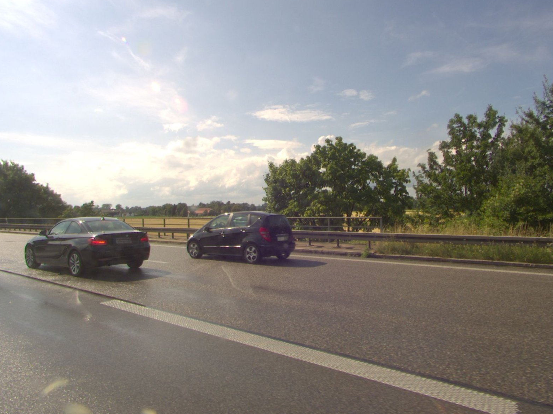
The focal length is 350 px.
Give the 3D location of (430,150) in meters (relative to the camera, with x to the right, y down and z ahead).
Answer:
(8.37, -2.95, 18.96)

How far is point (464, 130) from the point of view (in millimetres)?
18599

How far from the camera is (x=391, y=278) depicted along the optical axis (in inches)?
312

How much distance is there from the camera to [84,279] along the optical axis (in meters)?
8.05

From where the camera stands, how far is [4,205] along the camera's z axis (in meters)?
47.7

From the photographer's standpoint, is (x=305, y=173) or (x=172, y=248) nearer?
(x=172, y=248)

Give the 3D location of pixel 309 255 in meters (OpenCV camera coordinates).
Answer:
(1.22, 1.70, 12.68)

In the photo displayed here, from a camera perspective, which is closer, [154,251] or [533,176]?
[154,251]

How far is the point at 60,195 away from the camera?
53.1 m

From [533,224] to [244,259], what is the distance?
11.1 meters

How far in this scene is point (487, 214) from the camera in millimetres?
15183

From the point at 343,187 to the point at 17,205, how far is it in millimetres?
46238

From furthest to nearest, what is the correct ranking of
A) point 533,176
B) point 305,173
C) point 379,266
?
point 305,173
point 533,176
point 379,266

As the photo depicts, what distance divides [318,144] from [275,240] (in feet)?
45.1

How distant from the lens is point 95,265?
322 inches

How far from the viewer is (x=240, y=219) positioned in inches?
429

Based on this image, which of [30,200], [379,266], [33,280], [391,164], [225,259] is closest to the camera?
[33,280]

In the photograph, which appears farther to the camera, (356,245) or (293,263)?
(356,245)

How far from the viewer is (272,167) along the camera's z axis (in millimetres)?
24828

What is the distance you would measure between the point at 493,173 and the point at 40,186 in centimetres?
5649

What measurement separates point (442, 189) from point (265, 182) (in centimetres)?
1178

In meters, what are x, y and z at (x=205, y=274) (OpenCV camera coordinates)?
(-1.77, 1.63, 8.64)

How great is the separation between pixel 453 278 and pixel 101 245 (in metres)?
8.19
